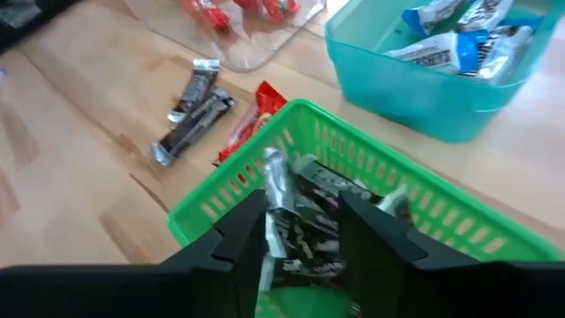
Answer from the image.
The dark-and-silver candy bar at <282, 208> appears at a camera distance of 0.17 m.
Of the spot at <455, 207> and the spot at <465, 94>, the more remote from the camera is the spot at <465, 94>.
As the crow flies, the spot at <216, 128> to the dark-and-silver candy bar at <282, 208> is 0.13 m.
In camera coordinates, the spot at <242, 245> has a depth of 0.07 m.
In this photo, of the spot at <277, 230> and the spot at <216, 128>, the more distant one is the spot at <216, 128>.
